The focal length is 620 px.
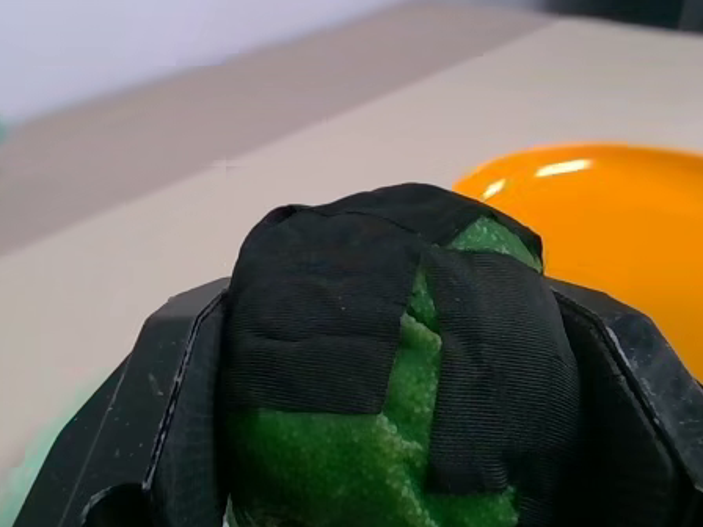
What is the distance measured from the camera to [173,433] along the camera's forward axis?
0.206 feet

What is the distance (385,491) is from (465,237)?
0.036m

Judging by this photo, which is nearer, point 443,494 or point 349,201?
point 443,494

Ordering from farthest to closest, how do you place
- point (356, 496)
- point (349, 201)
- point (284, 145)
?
point (284, 145)
point (349, 201)
point (356, 496)

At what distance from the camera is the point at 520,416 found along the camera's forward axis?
7.0cm

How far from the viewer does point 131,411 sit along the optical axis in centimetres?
6.4

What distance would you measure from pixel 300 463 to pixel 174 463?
0.56 inches

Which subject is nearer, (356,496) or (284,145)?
(356,496)

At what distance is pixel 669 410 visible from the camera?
66mm

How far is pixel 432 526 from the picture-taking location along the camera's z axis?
6.7cm

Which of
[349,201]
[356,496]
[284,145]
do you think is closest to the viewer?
[356,496]

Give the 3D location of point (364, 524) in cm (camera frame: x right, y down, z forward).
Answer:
(0.1, 2.8, 6.8)

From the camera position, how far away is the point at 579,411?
0.245 ft

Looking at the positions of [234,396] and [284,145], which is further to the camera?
[284,145]

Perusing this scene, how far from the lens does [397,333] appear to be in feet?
0.236

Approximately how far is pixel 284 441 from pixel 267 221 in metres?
0.038

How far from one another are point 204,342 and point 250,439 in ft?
0.043

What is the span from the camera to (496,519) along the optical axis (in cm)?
6.9

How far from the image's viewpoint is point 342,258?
0.082 m

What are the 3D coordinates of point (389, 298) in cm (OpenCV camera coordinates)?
(0.5, 0.4, 7.5)

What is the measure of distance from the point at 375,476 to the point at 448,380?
13mm

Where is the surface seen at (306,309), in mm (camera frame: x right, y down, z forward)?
(-6, 6, 77)

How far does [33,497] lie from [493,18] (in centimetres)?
77.0
